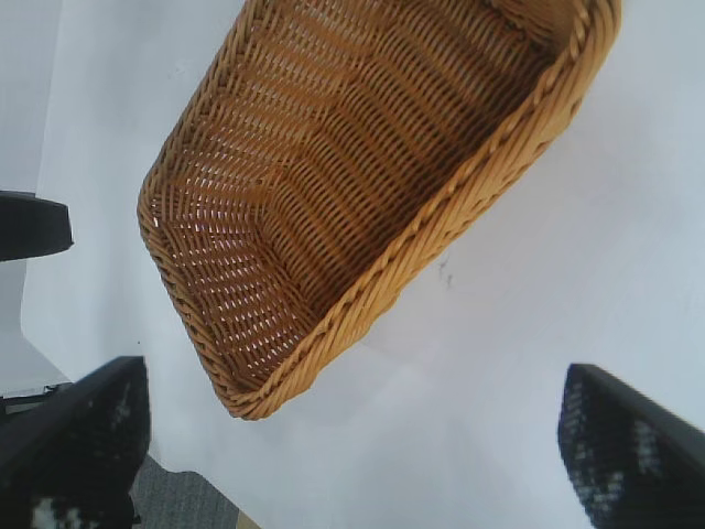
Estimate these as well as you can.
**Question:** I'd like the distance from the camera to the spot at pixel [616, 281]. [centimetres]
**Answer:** roughly 27.2cm

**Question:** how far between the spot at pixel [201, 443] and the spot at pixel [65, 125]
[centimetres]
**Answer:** roughly 40.3cm

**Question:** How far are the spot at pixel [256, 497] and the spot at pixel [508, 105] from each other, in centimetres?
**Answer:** roughly 33.0cm

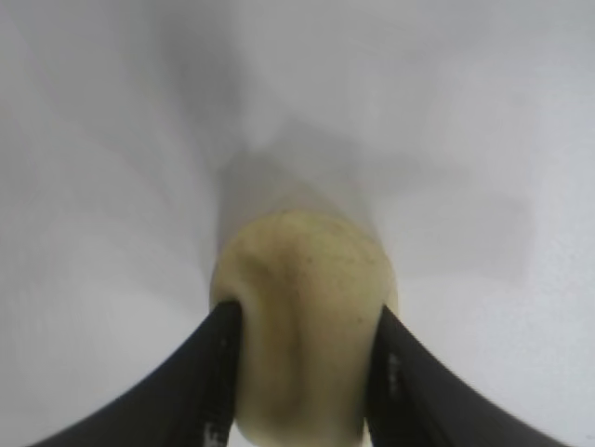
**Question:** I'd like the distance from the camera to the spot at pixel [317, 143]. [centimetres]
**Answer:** roughly 12.6cm

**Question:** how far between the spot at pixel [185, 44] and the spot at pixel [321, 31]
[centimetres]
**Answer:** roughly 3.5cm

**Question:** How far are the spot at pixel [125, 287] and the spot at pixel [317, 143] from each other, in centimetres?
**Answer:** roughly 7.5cm

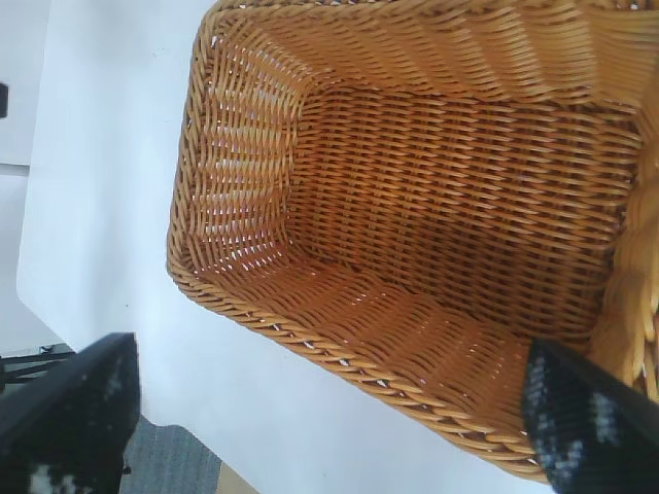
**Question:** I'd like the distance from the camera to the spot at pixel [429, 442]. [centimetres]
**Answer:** roughly 32.0cm

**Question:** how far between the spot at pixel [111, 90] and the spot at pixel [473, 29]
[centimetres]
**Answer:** roughly 43.9cm

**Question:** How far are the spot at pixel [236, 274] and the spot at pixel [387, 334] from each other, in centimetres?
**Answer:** roughly 12.1cm

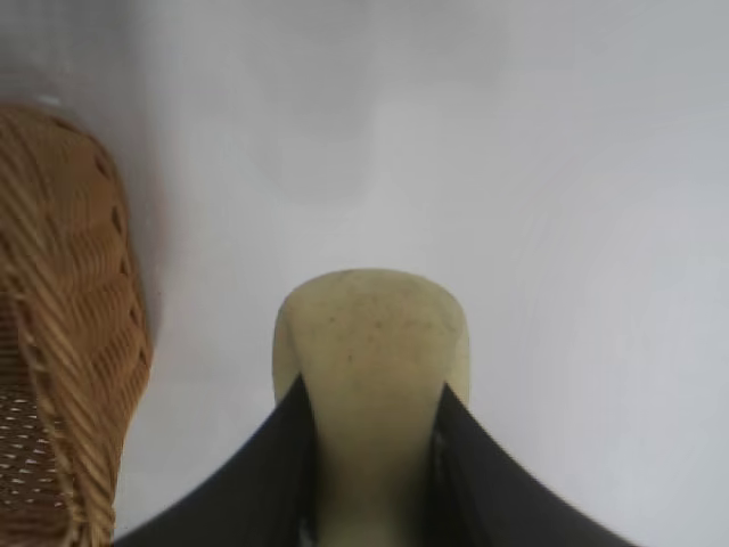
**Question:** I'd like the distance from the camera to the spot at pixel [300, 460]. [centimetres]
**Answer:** roughly 8.3cm

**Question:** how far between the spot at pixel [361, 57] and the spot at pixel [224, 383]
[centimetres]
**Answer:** roughly 16.0cm

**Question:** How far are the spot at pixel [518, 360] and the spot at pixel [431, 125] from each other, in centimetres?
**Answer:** roughly 10.1cm

